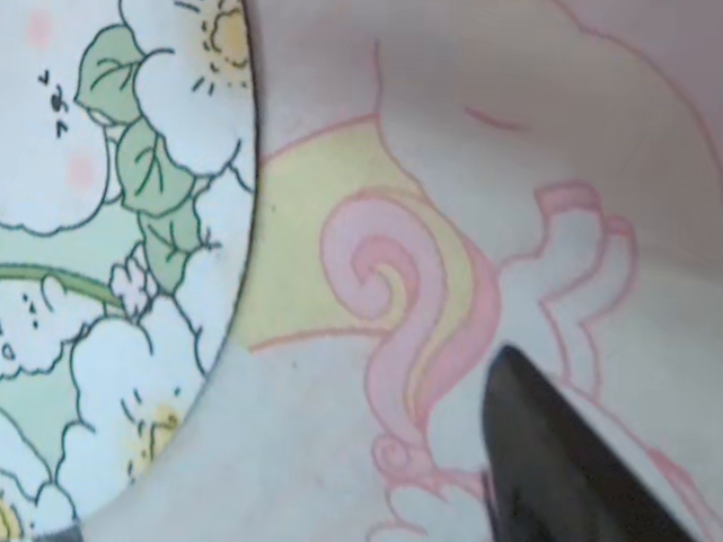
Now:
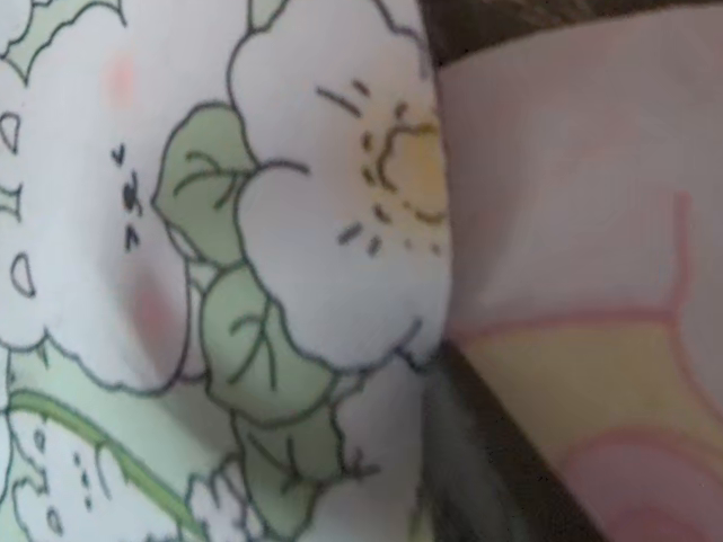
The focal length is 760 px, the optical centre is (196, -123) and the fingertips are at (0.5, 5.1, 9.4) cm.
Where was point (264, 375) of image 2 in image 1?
[156, 184]
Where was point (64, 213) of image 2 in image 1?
[0, 132]
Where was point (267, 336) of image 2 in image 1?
[157, 158]
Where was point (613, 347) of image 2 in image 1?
[348, 142]
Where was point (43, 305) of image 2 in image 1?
out of view
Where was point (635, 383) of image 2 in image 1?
[361, 162]
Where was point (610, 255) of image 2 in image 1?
[341, 85]
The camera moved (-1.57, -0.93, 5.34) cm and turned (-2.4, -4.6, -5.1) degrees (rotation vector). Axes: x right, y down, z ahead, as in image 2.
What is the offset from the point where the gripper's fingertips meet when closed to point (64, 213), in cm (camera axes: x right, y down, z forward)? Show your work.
Same point in image 1: (0, 132)
Lens distortion: small
Without the rotation = (0, 132) rotated by (2.4, 4.6, 5.1) degrees = (46, 78)
Parallax in y = 78 - 213 = -135 px
Pixels from centre = 78 - (-123) = 201 px
Depth = (focal length · move down - pixels from centre · move ahead) / parallax = (760 · (-0.93) - 201 · 5.34) / (-135) = (-706.8 - 1073.34) / (-135) = -1780.14 / (-135) = 13.2 cm
Right of the camera ≈ -2.3 cm
Down from the camera ≈ 5.5 cm
From the fingertips = (right, down, depth) - fingertips = (-2.3, 5.5, 13.2) - (0.5, 5.1, 9.4) = (-2.8, 0.4, 3.8) cm
Between the fingers? no
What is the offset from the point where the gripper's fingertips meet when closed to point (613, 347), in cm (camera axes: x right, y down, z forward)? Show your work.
Same point in image 1: (348, 142)
Lens distortion: small
Without the rotation = (348, 142) rotated by (2.4, 4.6, 5.1) degrees = (387, 126)
Parallax in x = 387 - 613 = -226 px
Pixels from centre = 387 - 196 = 191 px
Depth = (focal length · move right - pixels from centre · move ahead) / parallax = (760 · (-1.57) - 191 · 5.34) / (-226) = (-1193.2 - 1019.94) / (-226) = -2213.14 / (-226) = 9.8 cm
Right of the camera ≈ 5.4 cm
Down from the camera ≈ 5.7 cm
From the fingertips = (right, down, depth) - fingertips = (5.4, 5.7, 9.8) - (0.5, 5.1, 9.4) = (4.9, 0.6, 0.4) cm
Between the fingers? maybe
